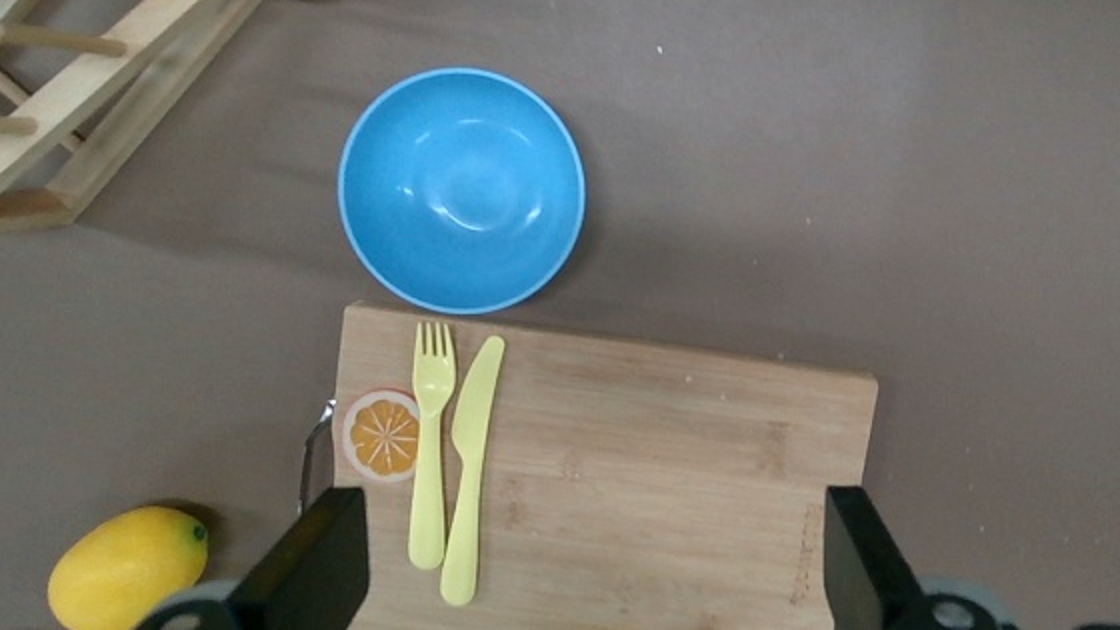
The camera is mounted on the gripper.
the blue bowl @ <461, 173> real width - 13.4cm
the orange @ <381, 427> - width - 4.6cm
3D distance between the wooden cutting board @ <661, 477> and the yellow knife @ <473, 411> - 12.2cm
